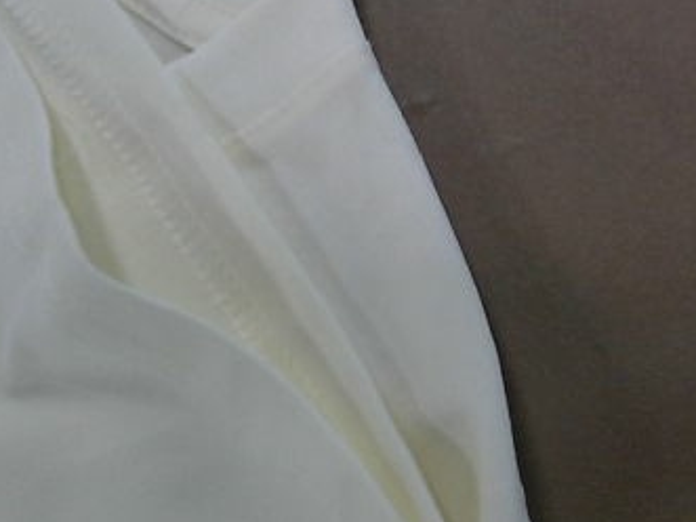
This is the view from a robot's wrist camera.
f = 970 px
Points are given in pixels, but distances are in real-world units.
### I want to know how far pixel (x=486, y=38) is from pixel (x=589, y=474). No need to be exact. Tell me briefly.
From pixel (x=486, y=38) to pixel (x=589, y=474) it is 3 inches.

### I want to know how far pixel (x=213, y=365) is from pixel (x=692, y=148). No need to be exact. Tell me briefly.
From pixel (x=213, y=365) to pixel (x=692, y=148) it is 4 inches.

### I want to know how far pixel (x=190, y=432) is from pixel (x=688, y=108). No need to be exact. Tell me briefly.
From pixel (x=190, y=432) to pixel (x=688, y=108) it is 4 inches.

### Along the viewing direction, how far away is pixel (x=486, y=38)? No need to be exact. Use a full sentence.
From where the picture was taken, pixel (x=486, y=38) is about 7 inches away.

